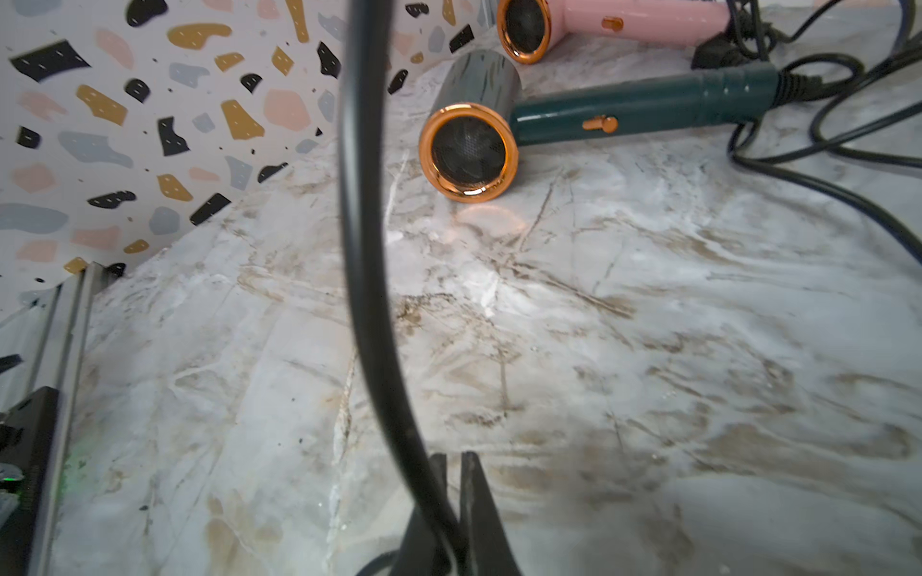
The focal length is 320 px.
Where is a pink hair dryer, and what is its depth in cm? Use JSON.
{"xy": [533, 22], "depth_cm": 37.4}
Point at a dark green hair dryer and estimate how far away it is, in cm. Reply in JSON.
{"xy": [478, 126], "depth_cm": 23.3}
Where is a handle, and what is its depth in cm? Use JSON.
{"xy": [728, 94], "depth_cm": 20.9}
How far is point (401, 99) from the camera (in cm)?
45.0
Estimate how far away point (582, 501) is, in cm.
13.5
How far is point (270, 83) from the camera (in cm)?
45.1
